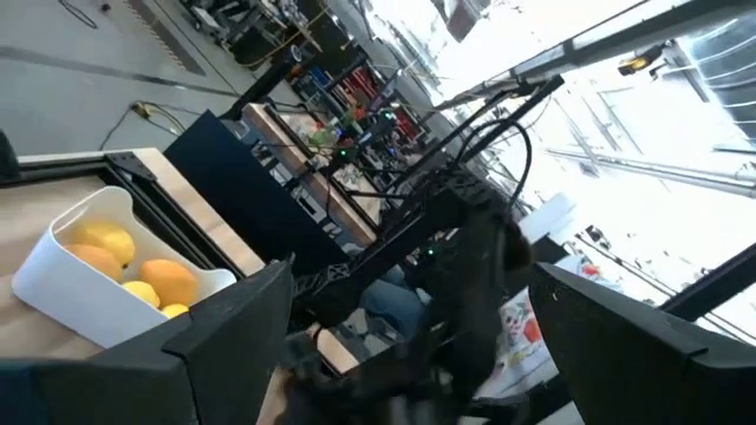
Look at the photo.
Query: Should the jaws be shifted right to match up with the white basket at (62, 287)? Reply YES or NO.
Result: NO
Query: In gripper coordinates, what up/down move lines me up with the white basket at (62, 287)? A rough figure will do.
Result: down by 5 in
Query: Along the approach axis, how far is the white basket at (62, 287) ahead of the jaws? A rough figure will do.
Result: 9 in
